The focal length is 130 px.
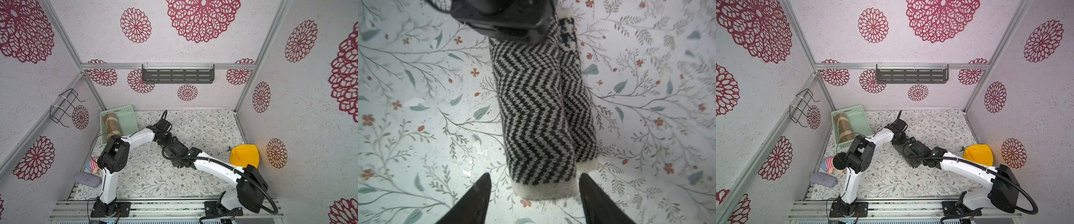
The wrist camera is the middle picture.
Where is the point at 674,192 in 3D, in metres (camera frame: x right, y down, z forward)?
(0.239, 0.133, 0.215)

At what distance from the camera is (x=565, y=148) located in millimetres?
128

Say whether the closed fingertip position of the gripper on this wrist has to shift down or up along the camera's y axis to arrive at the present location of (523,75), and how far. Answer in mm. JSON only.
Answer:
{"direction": "up", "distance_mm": 87}

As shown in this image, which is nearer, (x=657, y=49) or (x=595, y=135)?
(x=595, y=135)

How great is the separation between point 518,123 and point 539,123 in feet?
0.072

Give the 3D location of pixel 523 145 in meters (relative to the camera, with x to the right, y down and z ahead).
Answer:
(-0.013, 0.035, 0.131)

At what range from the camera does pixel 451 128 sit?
0.206m

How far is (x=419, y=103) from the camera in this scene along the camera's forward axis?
0.207 metres

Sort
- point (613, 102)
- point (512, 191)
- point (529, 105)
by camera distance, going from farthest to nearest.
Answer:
point (613, 102) → point (512, 191) → point (529, 105)

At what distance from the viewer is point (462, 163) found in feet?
0.660

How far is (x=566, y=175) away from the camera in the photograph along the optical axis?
4.85 inches

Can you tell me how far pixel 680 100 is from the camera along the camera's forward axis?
233 mm

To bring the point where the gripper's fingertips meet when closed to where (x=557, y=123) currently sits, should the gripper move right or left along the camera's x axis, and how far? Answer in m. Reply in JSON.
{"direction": "right", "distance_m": 0.023}

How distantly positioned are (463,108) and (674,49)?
410 mm

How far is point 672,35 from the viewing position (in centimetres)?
24.6

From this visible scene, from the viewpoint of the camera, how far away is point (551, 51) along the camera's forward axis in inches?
6.38

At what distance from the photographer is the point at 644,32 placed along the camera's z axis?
24.3 cm

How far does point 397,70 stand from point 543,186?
289mm

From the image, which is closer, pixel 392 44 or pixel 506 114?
pixel 506 114

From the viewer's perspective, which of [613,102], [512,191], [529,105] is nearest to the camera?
[529,105]

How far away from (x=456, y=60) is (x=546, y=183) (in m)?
0.229

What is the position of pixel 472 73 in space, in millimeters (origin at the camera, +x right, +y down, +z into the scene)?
(-109, -58, 217)

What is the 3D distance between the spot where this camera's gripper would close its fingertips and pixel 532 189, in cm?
3.9

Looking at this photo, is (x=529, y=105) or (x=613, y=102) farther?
(x=613, y=102)

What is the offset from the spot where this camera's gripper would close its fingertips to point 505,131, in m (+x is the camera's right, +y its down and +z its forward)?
(-0.035, -0.028, 0.050)

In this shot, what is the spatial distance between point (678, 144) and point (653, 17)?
9.17 inches

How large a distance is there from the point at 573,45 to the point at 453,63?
0.213 metres
